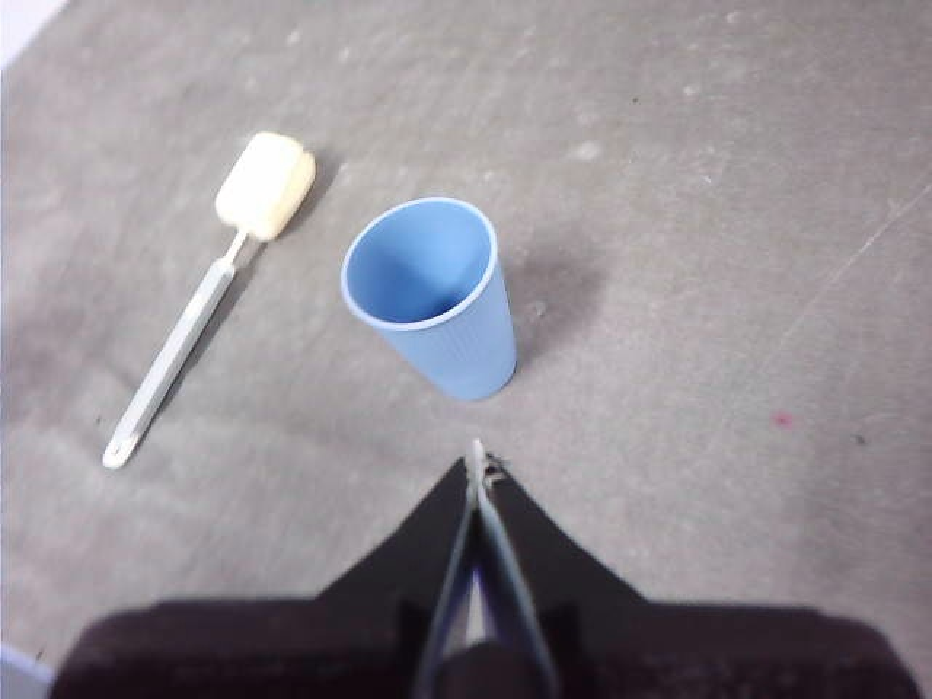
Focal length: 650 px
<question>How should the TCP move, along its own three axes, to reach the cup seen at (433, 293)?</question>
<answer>Left by 2.6 cm / down by 3.8 cm / forward by 25.7 cm</answer>
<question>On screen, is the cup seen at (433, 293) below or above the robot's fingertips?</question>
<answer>Above</answer>
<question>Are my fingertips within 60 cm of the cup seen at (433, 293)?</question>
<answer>Yes</answer>
